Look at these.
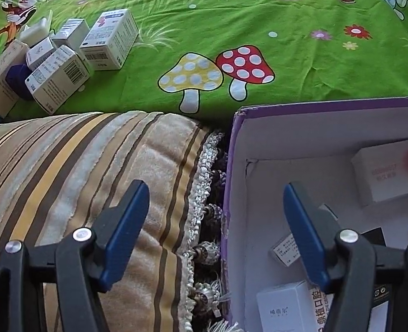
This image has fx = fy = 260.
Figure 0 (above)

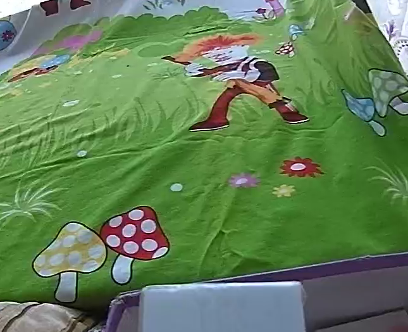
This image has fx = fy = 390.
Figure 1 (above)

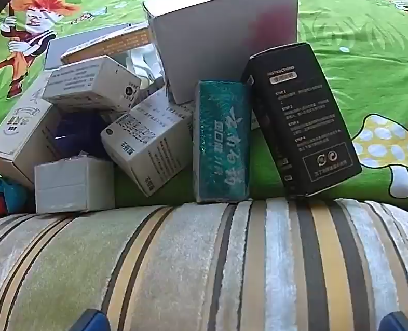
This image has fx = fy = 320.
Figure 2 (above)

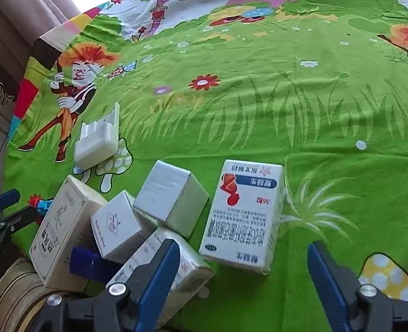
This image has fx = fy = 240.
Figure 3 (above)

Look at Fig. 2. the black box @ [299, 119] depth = 164 mm
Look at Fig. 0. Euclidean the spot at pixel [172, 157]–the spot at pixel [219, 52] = 133 mm
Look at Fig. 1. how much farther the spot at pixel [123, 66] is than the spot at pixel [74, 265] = 257 mm
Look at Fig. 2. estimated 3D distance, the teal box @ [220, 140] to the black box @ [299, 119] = 45 mm
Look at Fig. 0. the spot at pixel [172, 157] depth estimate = 183 mm
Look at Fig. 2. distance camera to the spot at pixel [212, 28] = 170 mm
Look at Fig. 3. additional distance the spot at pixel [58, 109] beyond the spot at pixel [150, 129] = 99 mm
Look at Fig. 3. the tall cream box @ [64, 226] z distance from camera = 173 mm
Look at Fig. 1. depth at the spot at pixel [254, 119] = 393 mm
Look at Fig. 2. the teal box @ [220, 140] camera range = 178 mm
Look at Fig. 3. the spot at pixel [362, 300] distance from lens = 57 mm
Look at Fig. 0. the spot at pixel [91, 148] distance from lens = 162 mm
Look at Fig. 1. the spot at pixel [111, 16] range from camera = 680 mm
